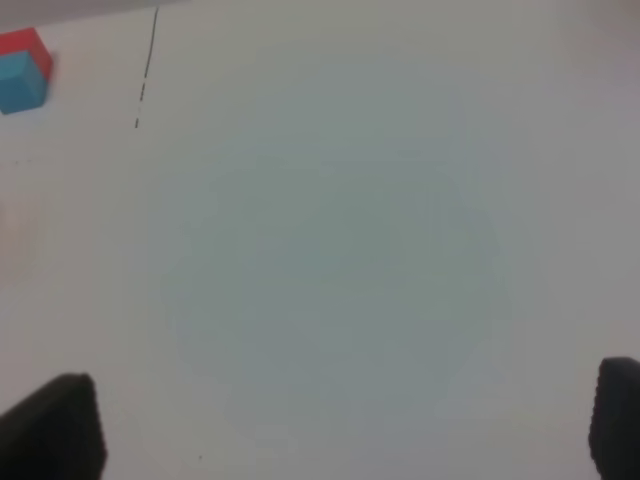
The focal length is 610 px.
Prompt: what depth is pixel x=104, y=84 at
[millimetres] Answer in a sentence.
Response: Relative to the camera, pixel x=104, y=84 sits at a depth of 619 millimetres.

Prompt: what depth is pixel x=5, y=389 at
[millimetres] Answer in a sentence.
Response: Relative to the camera, pixel x=5, y=389 sits at a depth of 416 millimetres.

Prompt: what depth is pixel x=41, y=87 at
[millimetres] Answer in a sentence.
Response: Relative to the camera, pixel x=41, y=87 sits at a depth of 615 millimetres.

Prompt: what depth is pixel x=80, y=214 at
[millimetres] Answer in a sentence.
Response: Relative to the camera, pixel x=80, y=214 sits at a depth of 511 millimetres.

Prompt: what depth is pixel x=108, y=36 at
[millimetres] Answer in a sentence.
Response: Relative to the camera, pixel x=108, y=36 sits at a depth of 673 millimetres.

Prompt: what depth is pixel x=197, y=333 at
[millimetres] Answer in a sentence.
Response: Relative to the camera, pixel x=197, y=333 sits at a depth of 427 millimetres.

